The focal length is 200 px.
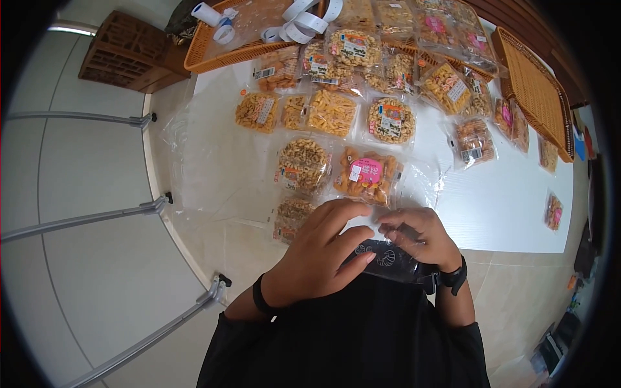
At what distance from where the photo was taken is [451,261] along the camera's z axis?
23.2 cm

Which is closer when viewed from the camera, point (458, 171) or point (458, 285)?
point (458, 285)

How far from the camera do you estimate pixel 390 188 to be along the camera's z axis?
0.876ft

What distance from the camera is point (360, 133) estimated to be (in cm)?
30.6

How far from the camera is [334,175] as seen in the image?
0.967 ft

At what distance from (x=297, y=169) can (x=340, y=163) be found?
66 millimetres

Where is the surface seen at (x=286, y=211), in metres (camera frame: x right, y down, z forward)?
(-0.021, 0.012, 0.309)

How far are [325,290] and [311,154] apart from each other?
19.1 centimetres

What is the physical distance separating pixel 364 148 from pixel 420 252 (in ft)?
0.589

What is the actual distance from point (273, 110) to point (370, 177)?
184mm

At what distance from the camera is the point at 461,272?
0.748 ft

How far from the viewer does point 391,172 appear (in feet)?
0.867

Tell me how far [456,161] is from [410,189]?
10.6 centimetres

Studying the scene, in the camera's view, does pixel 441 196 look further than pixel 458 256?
Yes

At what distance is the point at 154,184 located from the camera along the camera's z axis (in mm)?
1452

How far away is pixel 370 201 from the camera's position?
28.4cm

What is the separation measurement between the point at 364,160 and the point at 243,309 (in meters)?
0.324

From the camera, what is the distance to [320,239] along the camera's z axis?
0.203m

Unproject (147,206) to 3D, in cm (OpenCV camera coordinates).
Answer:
(-133.7, 2.0, 137.1)

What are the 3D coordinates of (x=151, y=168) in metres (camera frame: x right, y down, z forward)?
(-1.396, -0.332, 1.474)
